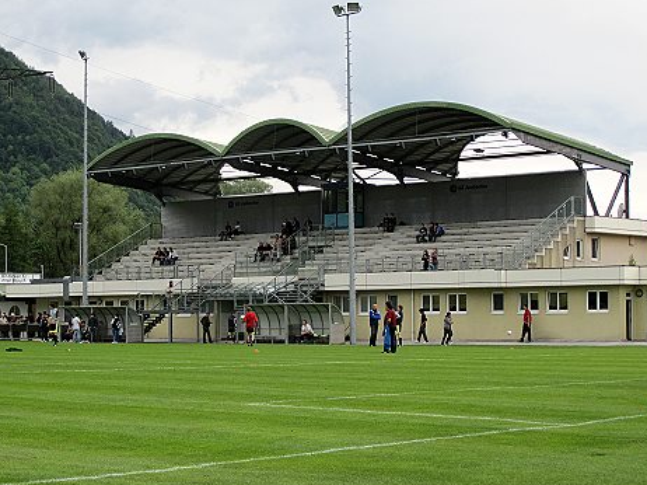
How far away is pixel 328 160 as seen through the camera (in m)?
76.8

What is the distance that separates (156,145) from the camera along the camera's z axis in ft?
255

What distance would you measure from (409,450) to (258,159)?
61155mm

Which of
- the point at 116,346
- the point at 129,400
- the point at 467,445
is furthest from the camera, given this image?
the point at 116,346

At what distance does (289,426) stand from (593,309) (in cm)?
4736

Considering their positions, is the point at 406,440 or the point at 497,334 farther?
the point at 497,334

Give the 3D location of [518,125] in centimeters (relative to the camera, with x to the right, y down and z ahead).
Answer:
(1038, -622, 6515)

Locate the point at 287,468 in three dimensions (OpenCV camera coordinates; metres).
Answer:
(-0.37, 2.32, 12.44)

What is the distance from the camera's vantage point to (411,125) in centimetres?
6879

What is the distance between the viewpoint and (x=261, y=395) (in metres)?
22.6

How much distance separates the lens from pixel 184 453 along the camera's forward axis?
13.7 metres

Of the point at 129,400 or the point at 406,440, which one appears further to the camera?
the point at 129,400

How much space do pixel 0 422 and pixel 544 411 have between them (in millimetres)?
8223

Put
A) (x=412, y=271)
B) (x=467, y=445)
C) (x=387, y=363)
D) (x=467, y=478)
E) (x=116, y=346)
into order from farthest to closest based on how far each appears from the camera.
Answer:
(x=412, y=271) → (x=116, y=346) → (x=387, y=363) → (x=467, y=445) → (x=467, y=478)

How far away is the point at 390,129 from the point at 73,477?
192 feet

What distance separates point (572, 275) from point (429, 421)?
149ft

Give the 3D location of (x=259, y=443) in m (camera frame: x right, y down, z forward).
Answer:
(-0.77, 2.43, 14.71)

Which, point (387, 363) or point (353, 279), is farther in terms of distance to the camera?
point (353, 279)

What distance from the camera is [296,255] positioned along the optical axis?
75.1 m

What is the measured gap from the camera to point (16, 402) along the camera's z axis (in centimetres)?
2065

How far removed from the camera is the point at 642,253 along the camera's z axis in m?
75.9

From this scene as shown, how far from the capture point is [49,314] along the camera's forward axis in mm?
66511

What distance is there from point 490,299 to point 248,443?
5097 centimetres
